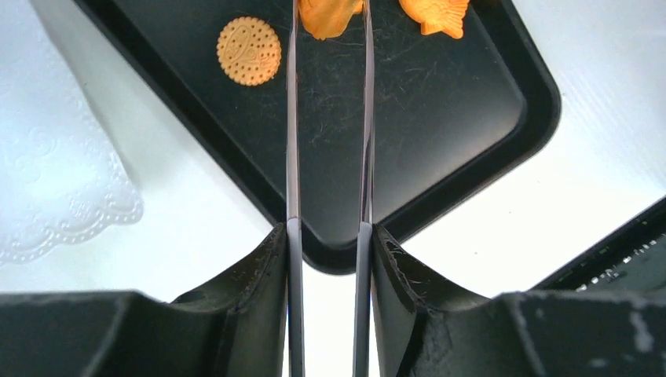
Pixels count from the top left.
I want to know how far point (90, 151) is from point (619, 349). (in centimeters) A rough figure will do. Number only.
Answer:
33
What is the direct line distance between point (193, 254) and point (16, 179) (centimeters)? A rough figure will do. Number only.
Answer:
16
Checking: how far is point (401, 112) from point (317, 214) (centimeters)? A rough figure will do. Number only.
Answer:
11
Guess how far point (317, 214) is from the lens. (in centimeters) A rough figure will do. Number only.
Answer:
31
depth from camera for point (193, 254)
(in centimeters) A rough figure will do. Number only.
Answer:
32
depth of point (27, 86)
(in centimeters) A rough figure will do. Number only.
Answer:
26
